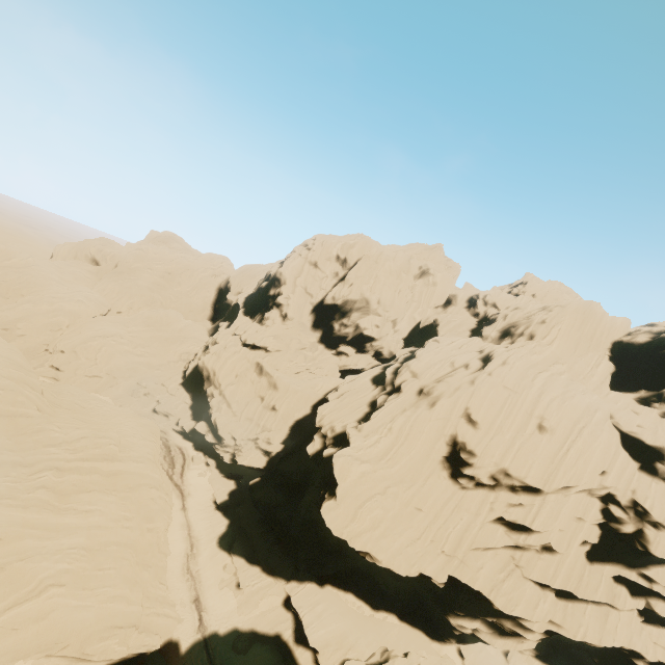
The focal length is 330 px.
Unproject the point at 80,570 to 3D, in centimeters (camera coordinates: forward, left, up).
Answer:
(2367, 1794, -1698)

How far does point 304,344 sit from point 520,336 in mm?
30281

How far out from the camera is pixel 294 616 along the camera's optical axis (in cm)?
3528

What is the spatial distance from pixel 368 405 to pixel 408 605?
22583mm

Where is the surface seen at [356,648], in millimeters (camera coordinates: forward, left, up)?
(33344, -2449, -31729)

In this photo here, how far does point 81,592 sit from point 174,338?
43.0 meters

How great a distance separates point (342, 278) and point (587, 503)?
37.8 metres

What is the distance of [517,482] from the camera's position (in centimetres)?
2845

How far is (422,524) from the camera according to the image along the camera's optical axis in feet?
96.4

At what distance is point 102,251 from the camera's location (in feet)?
236

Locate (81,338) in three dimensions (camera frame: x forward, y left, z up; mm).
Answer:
(51906, 39173, -892)

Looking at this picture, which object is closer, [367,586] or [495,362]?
[495,362]

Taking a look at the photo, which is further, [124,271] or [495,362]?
[124,271]

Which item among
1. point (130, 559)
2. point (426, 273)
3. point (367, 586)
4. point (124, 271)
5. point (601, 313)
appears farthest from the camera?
point (124, 271)

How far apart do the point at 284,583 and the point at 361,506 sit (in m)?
18.2

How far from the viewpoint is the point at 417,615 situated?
38.2m

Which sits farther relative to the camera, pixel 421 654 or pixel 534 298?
pixel 534 298

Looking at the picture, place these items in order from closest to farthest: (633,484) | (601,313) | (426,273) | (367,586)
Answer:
(633,484) → (367,586) → (601,313) → (426,273)

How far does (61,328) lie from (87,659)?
46576 millimetres

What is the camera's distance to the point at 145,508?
3017 cm

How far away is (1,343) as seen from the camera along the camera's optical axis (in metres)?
34.5

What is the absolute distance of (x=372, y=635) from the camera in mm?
34938

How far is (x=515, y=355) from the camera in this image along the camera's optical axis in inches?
1359
